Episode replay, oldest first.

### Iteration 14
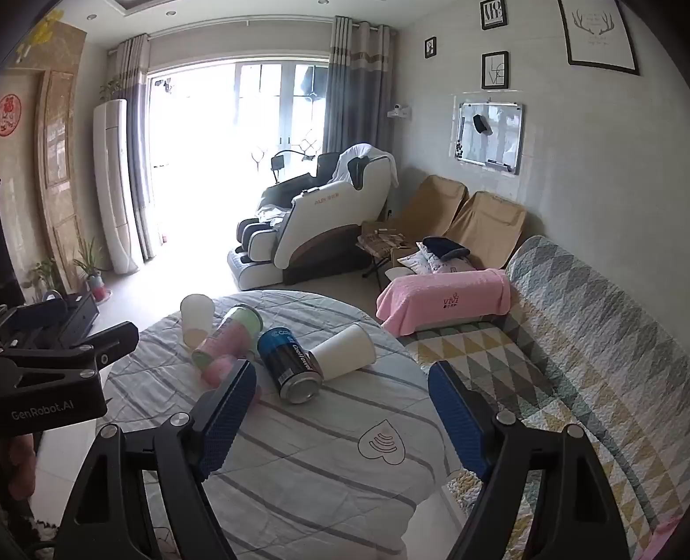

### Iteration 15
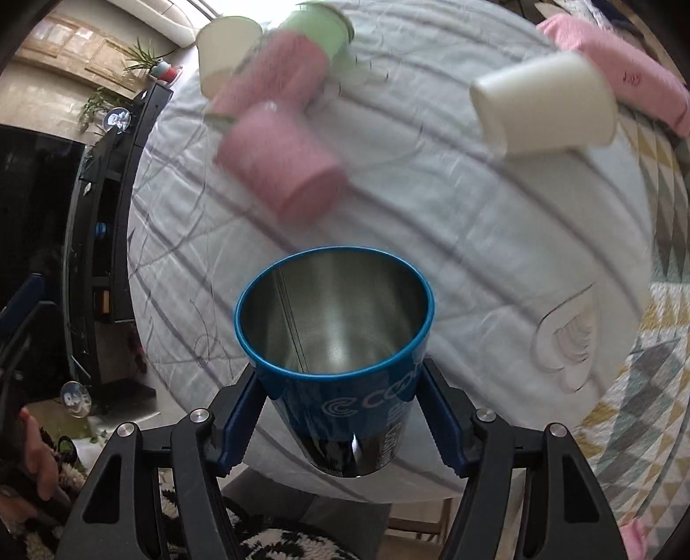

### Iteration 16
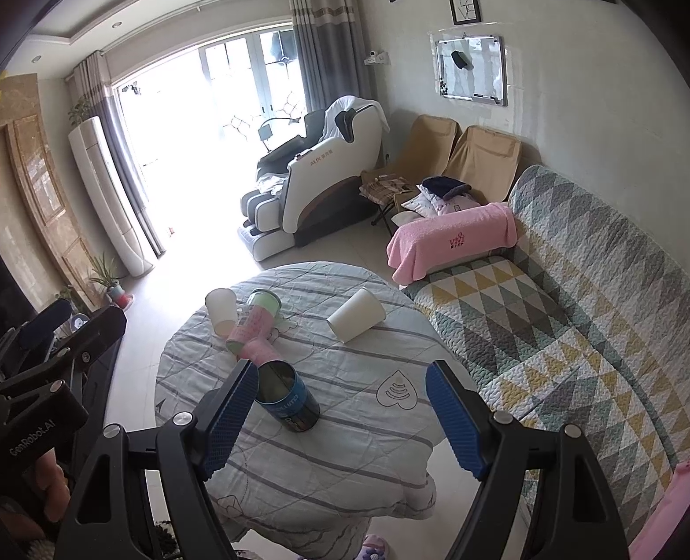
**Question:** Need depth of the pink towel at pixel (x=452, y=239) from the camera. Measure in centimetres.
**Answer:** It's about 102.2 centimeters away.

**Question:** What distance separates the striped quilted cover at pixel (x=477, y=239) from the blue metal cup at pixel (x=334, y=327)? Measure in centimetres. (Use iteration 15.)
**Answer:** About 10.1 centimeters.

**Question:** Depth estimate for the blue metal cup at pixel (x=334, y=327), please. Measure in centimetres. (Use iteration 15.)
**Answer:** The camera is 13.0 centimeters from the blue metal cup at pixel (x=334, y=327).

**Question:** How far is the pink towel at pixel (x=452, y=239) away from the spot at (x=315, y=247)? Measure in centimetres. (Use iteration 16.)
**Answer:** Estimated: 123.0 centimeters.

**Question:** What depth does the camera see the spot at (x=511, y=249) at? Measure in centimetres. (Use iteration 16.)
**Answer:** 110.8 centimeters, roughly.

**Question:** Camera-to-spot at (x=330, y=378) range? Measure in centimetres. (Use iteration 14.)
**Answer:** About 38.8 centimeters from the camera.

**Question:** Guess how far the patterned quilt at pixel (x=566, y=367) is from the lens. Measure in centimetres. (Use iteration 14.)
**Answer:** The depth is 75.5 centimeters.

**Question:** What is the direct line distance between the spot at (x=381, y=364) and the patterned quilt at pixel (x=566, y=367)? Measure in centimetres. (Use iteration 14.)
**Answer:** Approximately 88.9 centimeters.

